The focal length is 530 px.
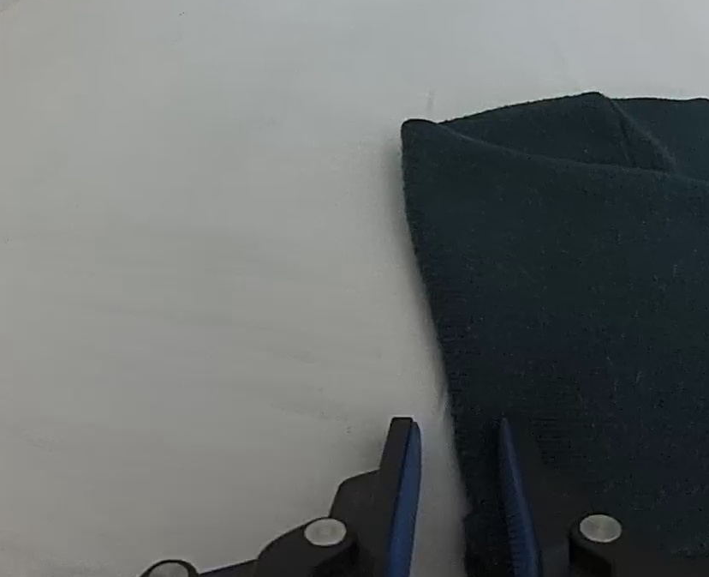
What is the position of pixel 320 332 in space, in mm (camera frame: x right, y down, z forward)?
(-10, 12, 146)

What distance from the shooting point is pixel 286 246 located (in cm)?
16.7

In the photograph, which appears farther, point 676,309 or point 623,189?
point 623,189

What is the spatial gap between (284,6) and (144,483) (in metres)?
0.284

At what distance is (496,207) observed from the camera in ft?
0.517

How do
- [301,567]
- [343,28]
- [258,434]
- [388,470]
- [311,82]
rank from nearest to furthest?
[301,567], [388,470], [258,434], [311,82], [343,28]

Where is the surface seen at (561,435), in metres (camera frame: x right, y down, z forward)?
(0.047, 0.034, 0.112)

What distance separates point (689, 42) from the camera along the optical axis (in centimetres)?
27.0

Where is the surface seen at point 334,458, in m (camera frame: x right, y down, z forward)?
(-0.006, 0.041, 0.123)

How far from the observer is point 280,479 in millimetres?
120

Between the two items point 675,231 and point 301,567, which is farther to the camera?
point 675,231

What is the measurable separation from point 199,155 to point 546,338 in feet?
0.489

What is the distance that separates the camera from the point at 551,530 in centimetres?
7.4

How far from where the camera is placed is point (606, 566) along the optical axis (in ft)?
0.207

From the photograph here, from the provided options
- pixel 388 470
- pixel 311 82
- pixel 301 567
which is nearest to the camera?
pixel 301 567

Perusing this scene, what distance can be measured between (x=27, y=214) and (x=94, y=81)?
0.353 feet

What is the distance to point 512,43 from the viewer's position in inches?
9.94

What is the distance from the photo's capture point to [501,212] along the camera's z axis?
6.16 inches

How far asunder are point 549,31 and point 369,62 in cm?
11.3

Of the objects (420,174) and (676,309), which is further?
(420,174)

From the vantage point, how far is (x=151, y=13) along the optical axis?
315 mm

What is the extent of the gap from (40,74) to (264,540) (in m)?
0.316
